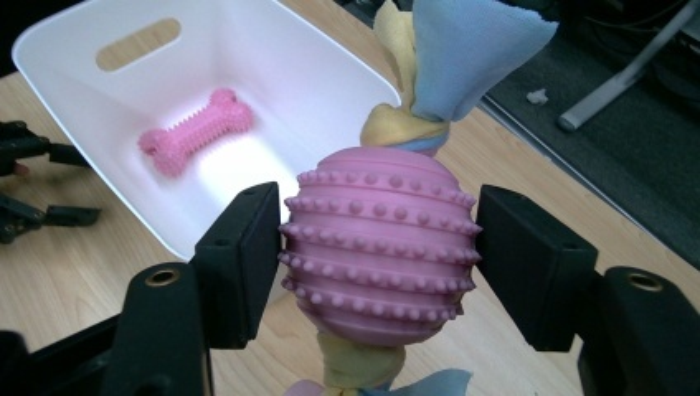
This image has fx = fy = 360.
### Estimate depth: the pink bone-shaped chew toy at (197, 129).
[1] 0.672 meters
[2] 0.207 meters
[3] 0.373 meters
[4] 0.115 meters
3

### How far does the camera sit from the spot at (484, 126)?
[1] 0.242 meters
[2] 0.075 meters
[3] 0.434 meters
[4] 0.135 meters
3

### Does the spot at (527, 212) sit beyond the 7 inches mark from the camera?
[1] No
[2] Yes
1

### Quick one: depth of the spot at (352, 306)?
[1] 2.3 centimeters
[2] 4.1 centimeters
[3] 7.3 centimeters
3

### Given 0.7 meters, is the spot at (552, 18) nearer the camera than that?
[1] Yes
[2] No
2

